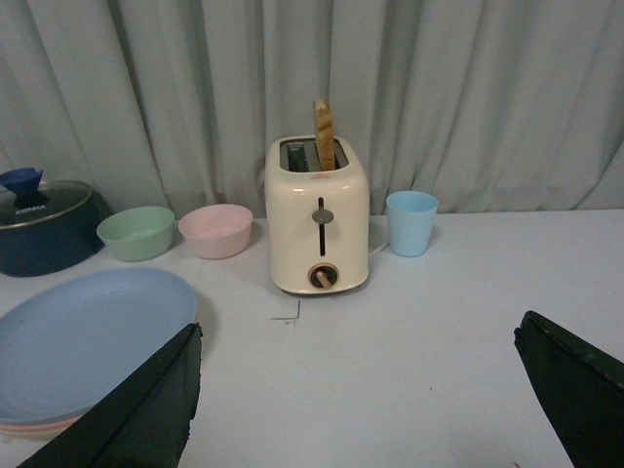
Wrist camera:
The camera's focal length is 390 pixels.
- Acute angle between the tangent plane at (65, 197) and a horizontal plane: 5 degrees
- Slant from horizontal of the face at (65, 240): 86 degrees
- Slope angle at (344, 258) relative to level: 87 degrees
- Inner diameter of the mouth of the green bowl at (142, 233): 113 mm
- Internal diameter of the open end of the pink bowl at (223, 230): 112 mm
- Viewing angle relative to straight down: 61 degrees
